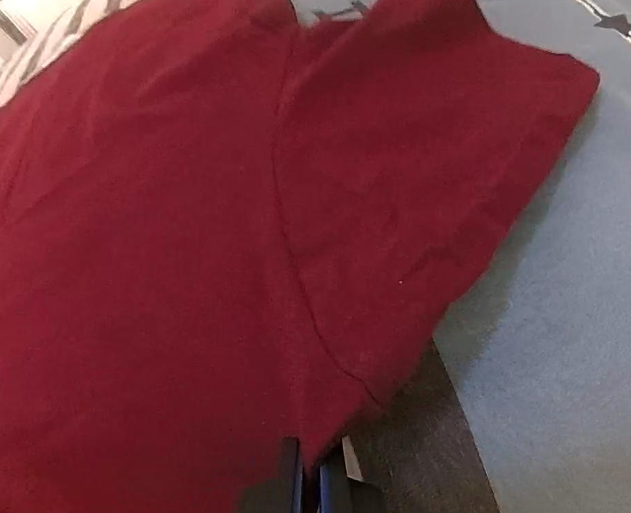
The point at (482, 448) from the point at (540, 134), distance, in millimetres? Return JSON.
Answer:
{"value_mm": 121}
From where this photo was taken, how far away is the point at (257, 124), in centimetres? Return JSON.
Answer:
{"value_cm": 20.8}
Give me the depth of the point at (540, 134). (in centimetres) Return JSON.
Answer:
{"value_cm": 14.7}
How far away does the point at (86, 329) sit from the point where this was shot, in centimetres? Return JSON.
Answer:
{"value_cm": 17.4}
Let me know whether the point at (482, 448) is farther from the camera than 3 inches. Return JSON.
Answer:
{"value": true}
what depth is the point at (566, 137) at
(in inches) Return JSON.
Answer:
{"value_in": 5.8}
